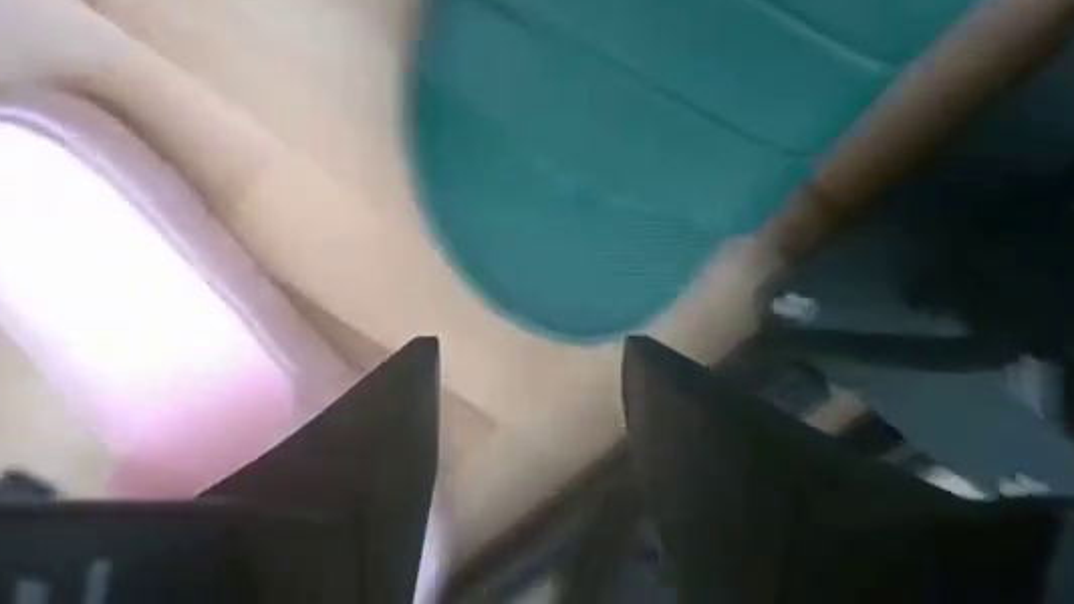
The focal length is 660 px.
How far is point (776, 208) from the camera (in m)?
0.176
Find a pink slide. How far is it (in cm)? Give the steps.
Pixel: (103, 300)
Opposite edges: (24, 347), (202, 206)
Size in the image = √((202 - 24)² + (347 - 206)²) = 227 px
Real size ≈ 7.3 cm
Distance from the camera = focal length × real size / size in the image = 660 × 7.3 / 227 = 21.2 cm
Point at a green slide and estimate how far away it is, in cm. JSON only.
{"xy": [686, 119], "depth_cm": 16.5}
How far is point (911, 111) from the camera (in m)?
0.169
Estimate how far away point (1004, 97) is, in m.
0.161
